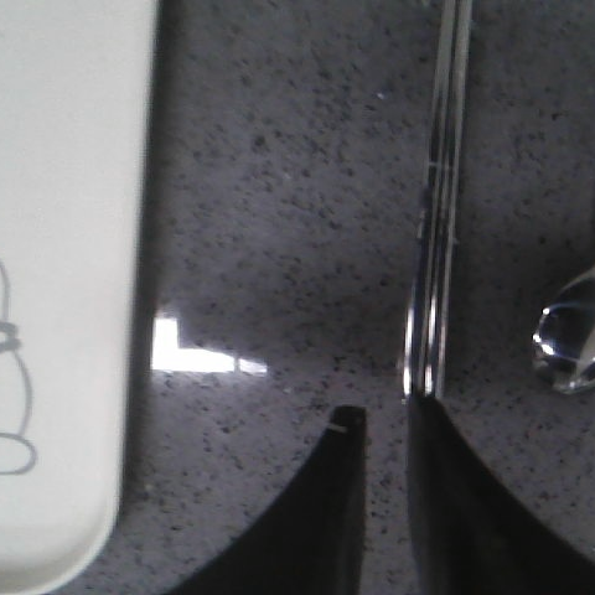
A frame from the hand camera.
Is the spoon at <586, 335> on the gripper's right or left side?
Right
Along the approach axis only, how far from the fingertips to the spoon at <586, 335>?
9.2 cm
